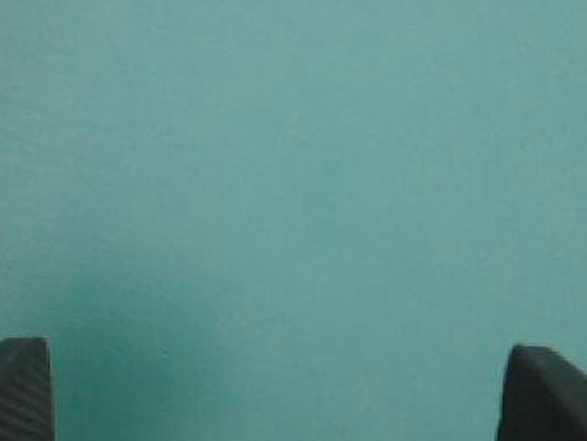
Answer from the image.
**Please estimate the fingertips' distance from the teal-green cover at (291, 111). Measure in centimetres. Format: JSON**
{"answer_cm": 22.9}

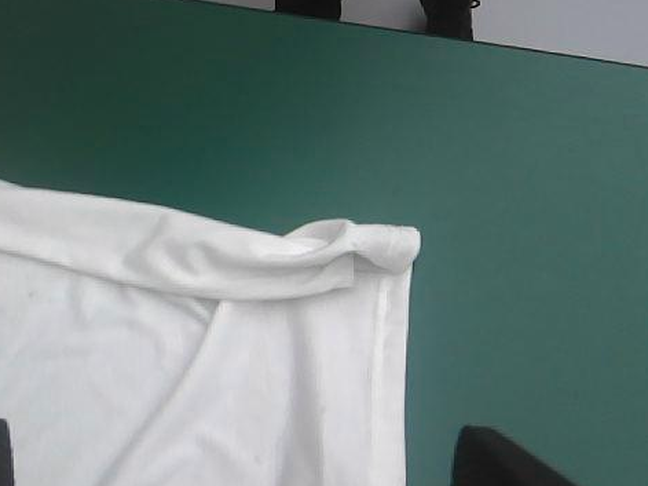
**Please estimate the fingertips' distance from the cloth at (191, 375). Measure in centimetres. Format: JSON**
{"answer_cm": 29.3}

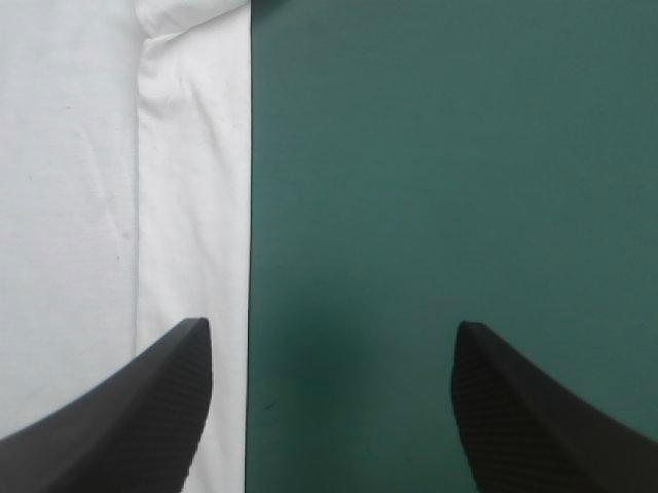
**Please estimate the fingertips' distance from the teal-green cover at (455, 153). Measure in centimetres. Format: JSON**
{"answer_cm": 24.5}

